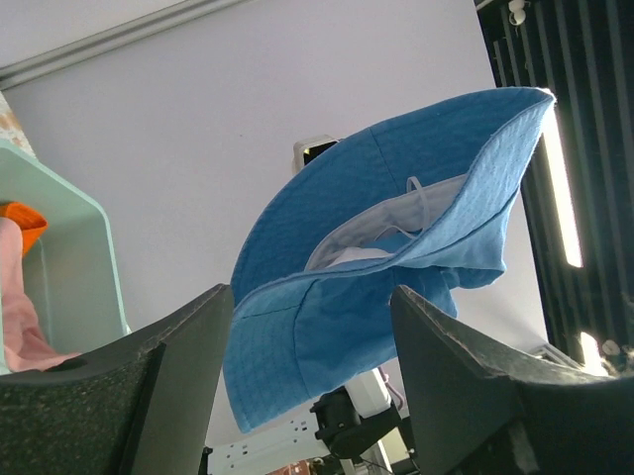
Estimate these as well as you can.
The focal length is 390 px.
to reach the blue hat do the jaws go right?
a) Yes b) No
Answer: a)
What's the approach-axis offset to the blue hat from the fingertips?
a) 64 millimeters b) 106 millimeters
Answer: b)
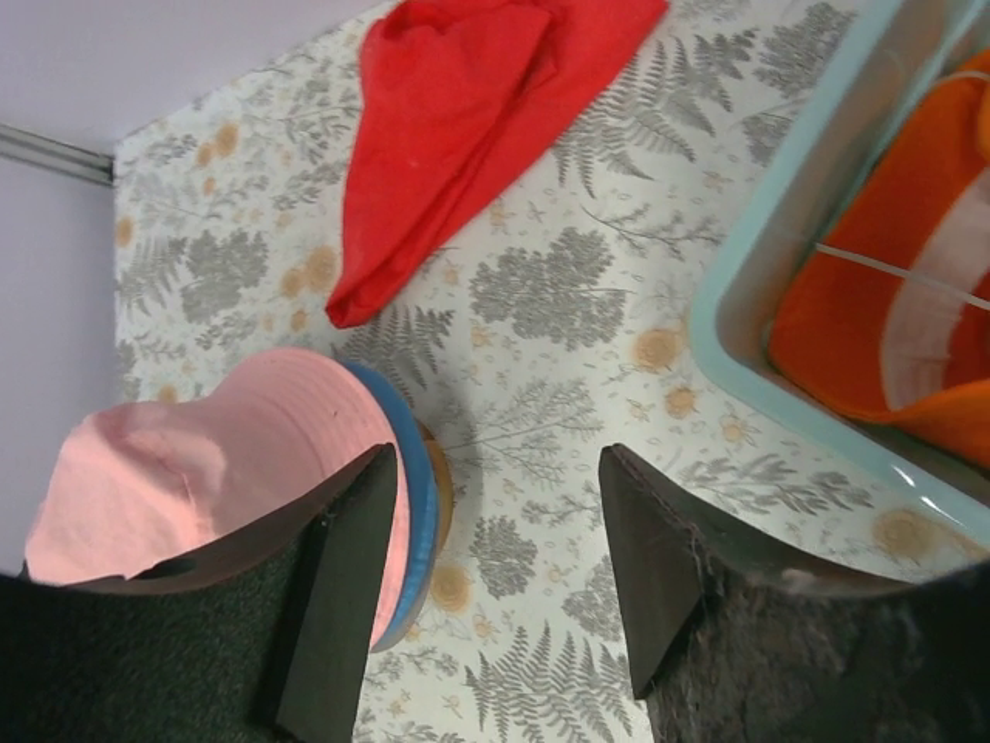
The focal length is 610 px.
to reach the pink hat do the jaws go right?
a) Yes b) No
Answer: b)
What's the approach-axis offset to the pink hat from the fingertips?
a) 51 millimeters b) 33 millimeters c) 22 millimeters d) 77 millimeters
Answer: d)
